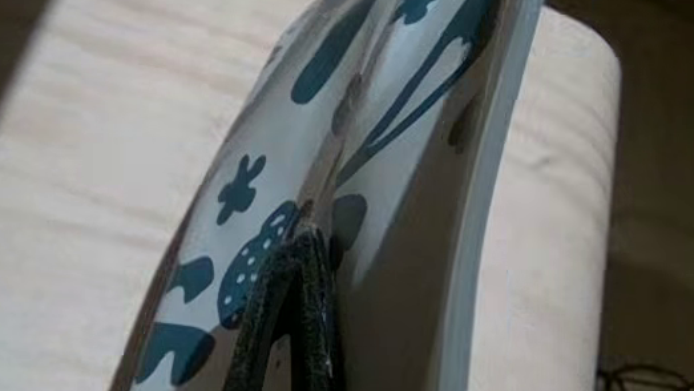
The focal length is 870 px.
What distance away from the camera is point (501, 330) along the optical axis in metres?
0.272

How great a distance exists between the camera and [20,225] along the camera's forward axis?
0.233m

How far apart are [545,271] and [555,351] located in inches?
1.07

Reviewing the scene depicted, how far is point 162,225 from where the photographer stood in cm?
24.8

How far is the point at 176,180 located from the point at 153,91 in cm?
3.1

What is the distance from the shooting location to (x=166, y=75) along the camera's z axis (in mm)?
273

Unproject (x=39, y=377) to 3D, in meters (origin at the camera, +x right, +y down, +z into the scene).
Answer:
(-0.081, 0.047, 0.216)

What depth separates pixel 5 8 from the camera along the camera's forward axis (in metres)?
0.263

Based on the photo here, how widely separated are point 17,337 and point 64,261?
25 mm

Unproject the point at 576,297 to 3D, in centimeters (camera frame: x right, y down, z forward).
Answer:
(7.5, 3.5, 29.4)

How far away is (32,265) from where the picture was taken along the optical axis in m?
0.229

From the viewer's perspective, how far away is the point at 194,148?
264mm

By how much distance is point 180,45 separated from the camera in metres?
0.280

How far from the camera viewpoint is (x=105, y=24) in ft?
0.896

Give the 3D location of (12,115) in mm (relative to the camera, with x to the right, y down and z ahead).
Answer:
(-98, -24, 247)
